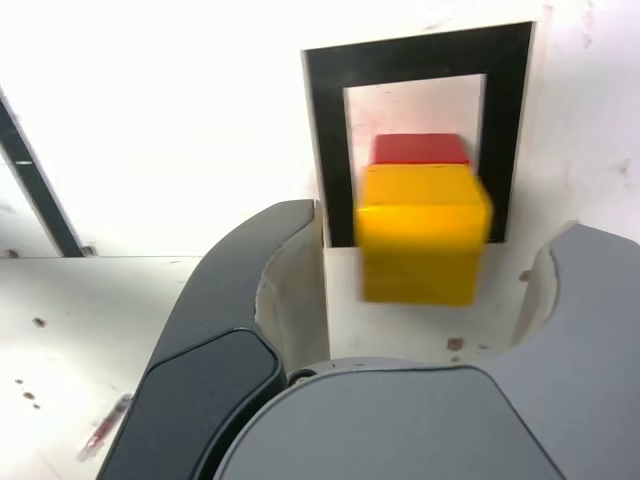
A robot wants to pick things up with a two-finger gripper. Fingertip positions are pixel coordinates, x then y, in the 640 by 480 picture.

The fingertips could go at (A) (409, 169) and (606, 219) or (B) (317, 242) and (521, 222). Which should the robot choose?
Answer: B

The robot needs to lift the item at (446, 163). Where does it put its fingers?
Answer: [[334, 218], [495, 218]]

